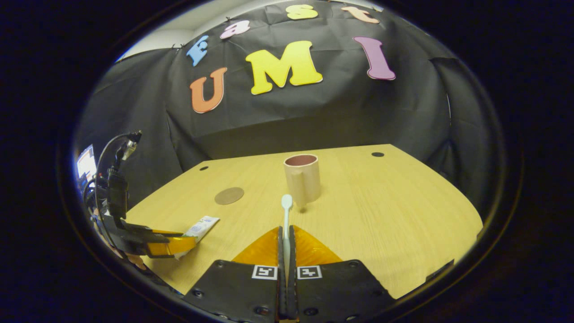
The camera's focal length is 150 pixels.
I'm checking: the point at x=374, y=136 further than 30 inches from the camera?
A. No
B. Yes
A
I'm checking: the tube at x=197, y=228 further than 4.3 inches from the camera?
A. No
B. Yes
B
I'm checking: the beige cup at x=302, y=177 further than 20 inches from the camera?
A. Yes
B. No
B
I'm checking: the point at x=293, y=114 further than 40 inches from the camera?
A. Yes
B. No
B
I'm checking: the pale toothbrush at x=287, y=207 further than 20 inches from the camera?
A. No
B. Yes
A
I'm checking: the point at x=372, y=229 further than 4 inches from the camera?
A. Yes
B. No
A
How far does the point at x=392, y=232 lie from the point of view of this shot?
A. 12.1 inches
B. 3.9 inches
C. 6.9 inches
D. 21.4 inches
C
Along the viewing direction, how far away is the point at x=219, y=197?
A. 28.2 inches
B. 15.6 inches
B
